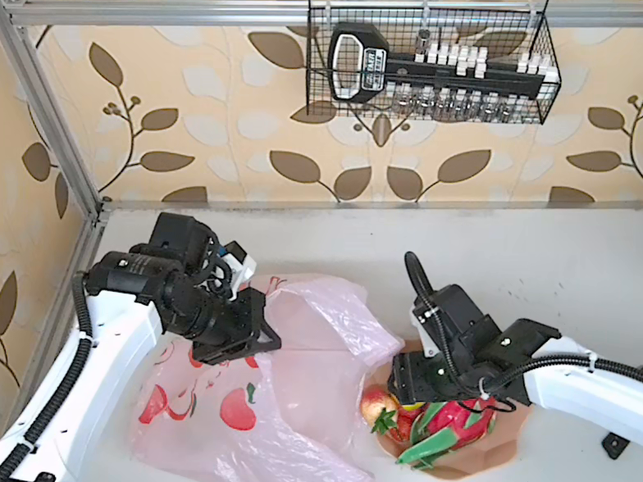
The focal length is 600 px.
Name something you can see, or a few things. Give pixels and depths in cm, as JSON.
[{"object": "black socket tool set", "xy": [435, 77], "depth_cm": 85.7}]
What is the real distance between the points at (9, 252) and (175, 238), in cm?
50.2
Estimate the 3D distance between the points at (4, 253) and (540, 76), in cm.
87.0
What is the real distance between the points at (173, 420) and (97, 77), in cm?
61.0
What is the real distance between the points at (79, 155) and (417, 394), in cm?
81.9
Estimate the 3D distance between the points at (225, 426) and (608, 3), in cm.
84.2
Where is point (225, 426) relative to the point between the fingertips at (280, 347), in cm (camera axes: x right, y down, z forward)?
-6.5, 9.3, -3.5
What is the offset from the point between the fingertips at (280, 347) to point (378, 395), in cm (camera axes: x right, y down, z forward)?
13.1, 7.6, 6.4
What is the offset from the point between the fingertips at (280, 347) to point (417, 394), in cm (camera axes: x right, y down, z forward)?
17.5, 5.7, -1.9
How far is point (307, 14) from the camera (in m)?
0.908
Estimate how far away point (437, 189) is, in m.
1.233
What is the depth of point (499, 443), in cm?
87.9
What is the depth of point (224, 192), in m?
1.236
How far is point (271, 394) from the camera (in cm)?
73.6
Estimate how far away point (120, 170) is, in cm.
121.3
